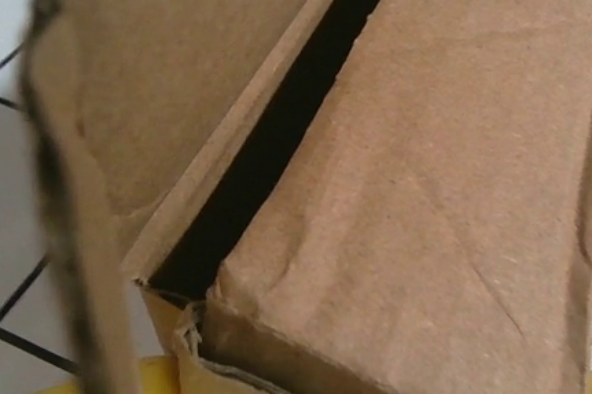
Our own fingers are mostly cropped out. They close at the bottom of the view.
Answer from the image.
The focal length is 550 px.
Input: Please find the distance between the box located at (x=386, y=294) and the gripper's fingertips. In centimeters, please.
Output: Roughly 3.1 cm.
